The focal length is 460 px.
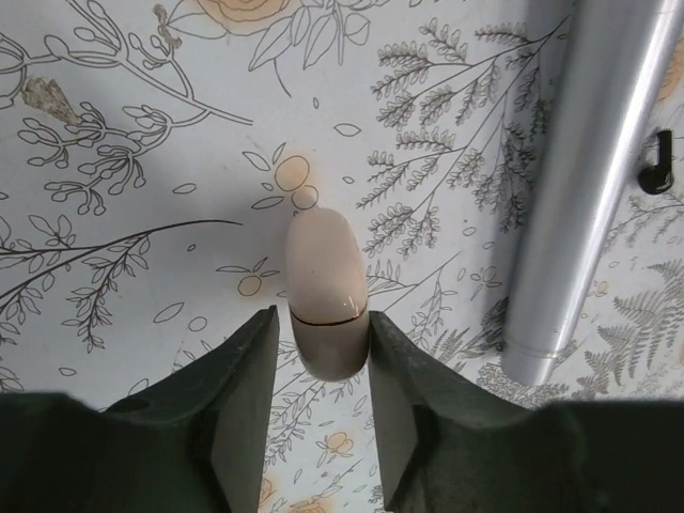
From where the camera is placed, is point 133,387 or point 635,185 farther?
point 635,185

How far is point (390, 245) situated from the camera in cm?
18.5

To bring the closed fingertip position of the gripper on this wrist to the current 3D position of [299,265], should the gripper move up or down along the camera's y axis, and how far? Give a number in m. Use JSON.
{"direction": "up", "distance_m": 0.018}

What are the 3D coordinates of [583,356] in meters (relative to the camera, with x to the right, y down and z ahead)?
(0.150, 0.062, 0.290)

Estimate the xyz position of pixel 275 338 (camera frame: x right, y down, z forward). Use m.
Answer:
(-0.020, 0.025, 0.139)

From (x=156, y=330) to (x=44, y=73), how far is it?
0.08m

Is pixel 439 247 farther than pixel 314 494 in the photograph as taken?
No

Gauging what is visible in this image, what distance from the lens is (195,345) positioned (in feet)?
0.53

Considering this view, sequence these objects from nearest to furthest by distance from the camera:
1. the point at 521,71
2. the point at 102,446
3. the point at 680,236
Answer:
the point at 102,446 < the point at 521,71 < the point at 680,236

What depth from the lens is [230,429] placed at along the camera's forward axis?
0.08 meters

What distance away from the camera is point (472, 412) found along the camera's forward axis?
6.8cm

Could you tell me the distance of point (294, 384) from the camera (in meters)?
0.19

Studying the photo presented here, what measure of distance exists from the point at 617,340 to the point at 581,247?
14.6cm

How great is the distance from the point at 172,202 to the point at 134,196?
0.037ft

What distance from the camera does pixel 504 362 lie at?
232 mm

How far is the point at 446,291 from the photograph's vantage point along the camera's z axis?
210mm

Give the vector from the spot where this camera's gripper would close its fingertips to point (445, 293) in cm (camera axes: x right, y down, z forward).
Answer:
(5.4, -0.4, 6.1)

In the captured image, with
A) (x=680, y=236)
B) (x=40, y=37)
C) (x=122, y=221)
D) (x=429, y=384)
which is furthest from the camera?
(x=680, y=236)

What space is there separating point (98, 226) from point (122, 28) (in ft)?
0.18

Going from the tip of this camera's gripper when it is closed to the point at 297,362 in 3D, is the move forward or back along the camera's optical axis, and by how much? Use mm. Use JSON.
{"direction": "forward", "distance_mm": 38}

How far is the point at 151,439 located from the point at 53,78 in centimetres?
10.9

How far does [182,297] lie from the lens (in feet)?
0.50

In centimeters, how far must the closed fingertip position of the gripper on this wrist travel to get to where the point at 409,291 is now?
6.3

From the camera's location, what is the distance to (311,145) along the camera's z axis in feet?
0.50

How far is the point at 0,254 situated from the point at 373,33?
0.13 m

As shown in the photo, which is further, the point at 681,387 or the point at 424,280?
the point at 681,387

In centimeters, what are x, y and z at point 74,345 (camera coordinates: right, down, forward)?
(-8.5, 2.8, 14.2)
